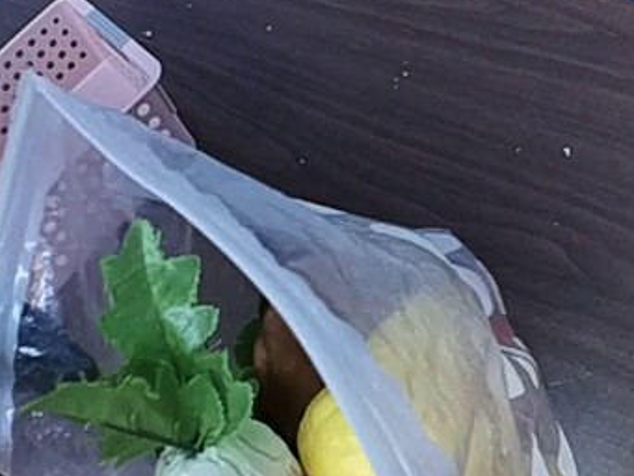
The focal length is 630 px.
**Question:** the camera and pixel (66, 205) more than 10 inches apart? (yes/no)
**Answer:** no

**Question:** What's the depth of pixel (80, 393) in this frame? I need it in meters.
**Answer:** 0.149 meters

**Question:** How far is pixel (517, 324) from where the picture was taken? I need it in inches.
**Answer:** 13.4 inches

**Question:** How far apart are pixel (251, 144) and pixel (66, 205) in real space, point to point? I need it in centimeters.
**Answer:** 32.1 centimeters

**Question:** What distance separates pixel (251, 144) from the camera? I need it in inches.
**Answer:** 18.4 inches

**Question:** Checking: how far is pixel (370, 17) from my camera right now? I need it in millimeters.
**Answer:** 494 millimeters

